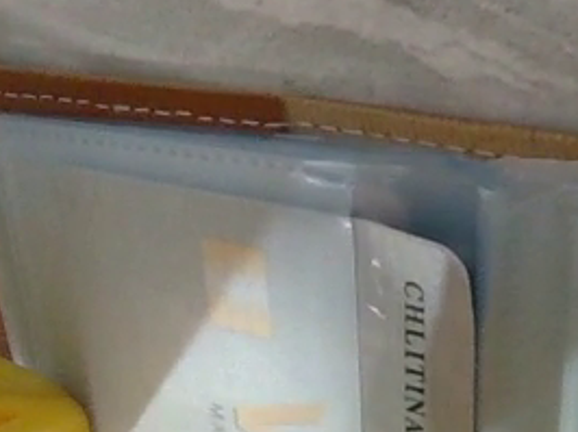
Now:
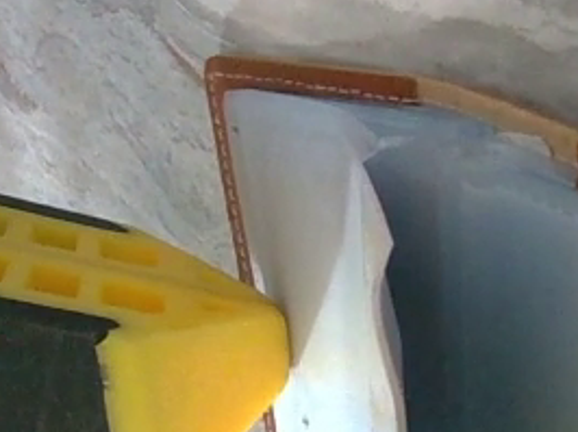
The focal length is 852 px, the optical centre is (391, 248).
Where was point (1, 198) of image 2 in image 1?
out of view
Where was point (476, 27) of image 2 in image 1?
[348, 39]
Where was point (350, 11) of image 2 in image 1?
[158, 3]
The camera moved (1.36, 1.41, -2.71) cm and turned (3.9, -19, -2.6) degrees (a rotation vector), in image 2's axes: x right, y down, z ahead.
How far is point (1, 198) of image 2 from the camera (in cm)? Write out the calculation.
Match in image 1: out of view, so can't triangulate
Depth ≈ 15.4 cm
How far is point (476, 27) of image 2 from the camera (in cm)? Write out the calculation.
Match in image 1: (348, 39)
Lens distortion: small
With the camera's turn undone = (348, 39) rotated by (-3.9, 19, 2.6) degrees = (644, 98)
Disparity in x = 644 - 476 = 168 px
Pixels from centre = 644 - 391 = 253 px
Depth = (focal length × move right - pixels from centre × move ahead) / disparity = (852 × 1.36 - 253 × (-2.71)) / 168 = (1158.72 - (-685.63)) / 168 = 1844.35 / 168 = 11.0 cm
